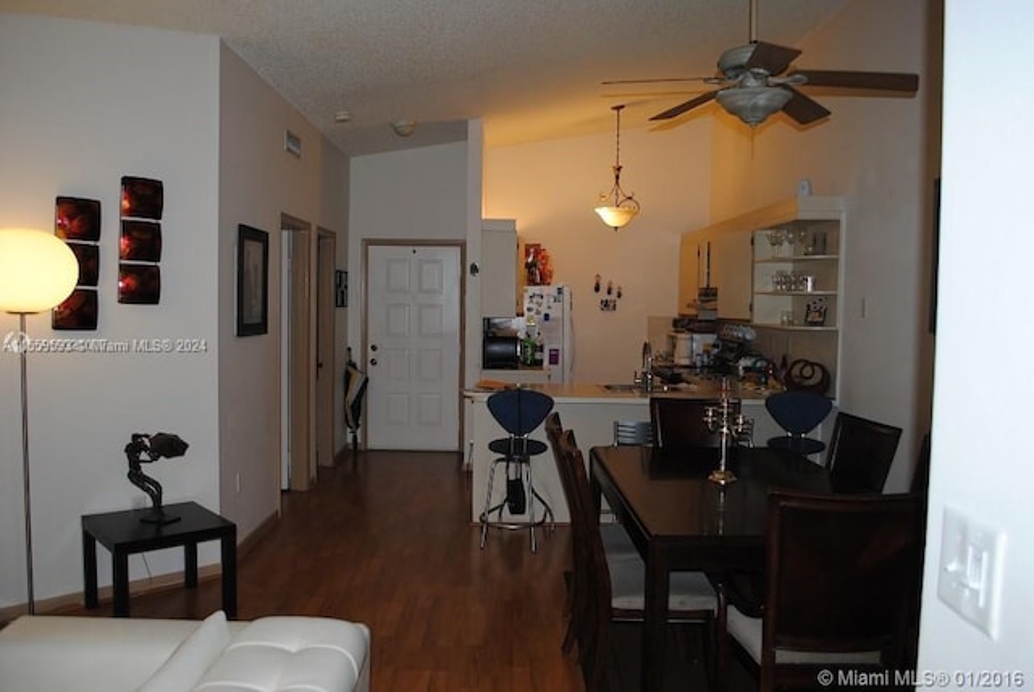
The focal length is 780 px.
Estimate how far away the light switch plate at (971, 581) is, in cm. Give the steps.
Endpoints: (947, 507), (995, 639)
True size ≈ 18.1 cm
Apparent size = sqrt((995 - 947)^2 + (639 - 507)^2) = 140 px
Distance = focal length * true size / apparent size = 780 * 18.1 / 140 = 100.8 cm
